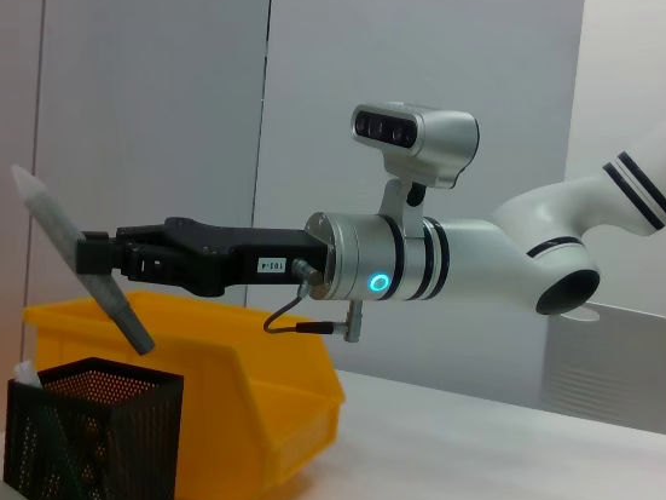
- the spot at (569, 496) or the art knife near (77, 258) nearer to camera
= art knife near (77, 258)
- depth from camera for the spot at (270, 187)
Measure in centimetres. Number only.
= 101
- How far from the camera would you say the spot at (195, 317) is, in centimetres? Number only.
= 66
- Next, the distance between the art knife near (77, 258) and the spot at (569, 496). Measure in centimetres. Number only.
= 44
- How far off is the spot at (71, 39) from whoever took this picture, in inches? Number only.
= 26
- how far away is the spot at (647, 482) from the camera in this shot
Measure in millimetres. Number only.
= 666
